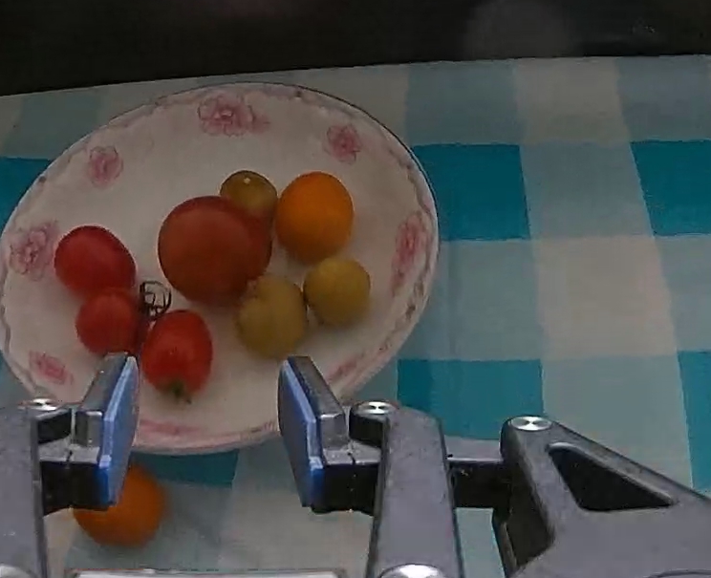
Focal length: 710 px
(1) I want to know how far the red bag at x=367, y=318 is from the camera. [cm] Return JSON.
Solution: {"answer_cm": null}
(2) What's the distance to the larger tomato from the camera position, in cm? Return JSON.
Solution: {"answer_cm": 25.4}
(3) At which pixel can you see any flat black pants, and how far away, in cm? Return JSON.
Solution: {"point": null, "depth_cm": null}
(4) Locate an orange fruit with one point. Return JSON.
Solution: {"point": [313, 216]}
